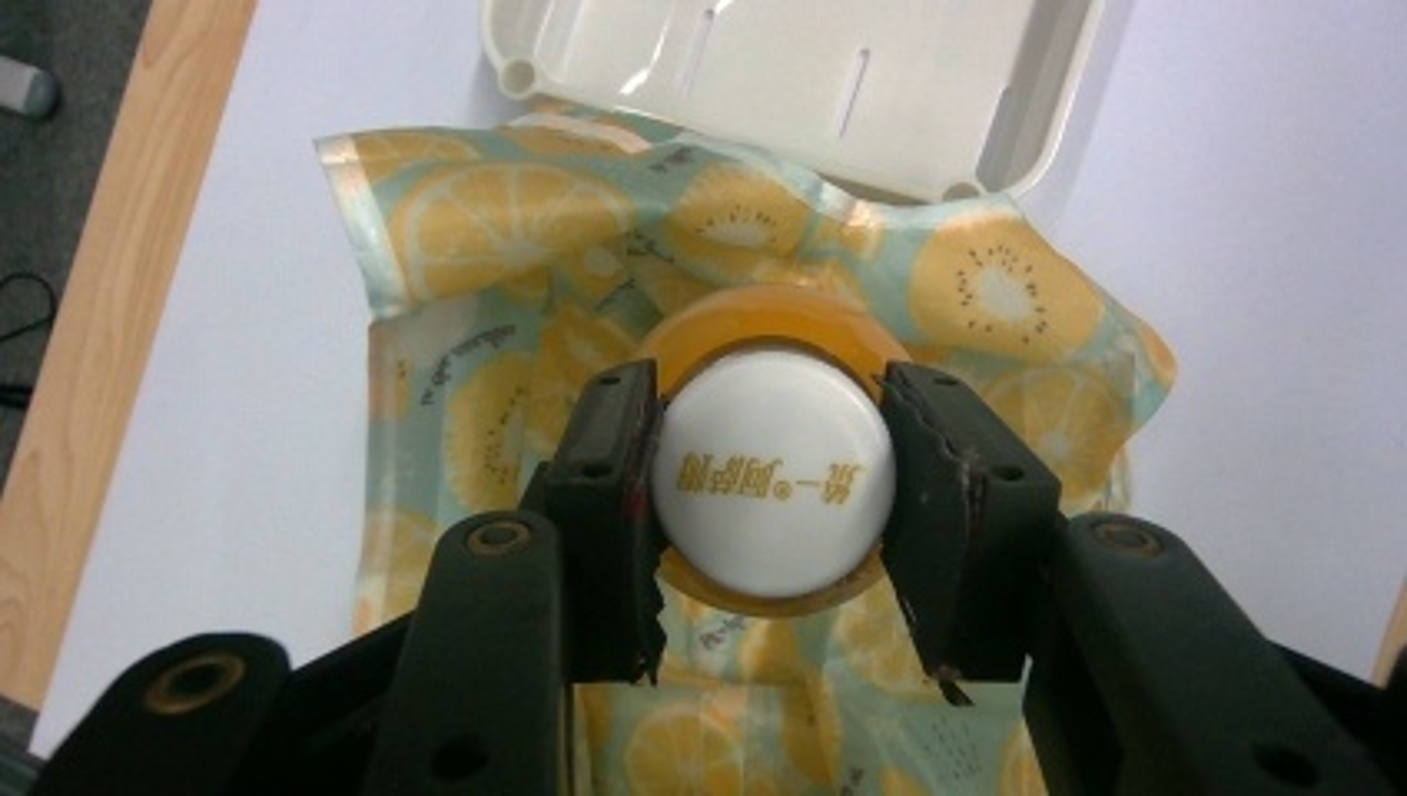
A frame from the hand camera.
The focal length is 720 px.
Between the lemon-print cloth and the white cap, the nearer to the camera turns out to be the white cap.
For the white cap, the width is 31 mm.
From the lens, the cream plastic tray is about 272 mm away.
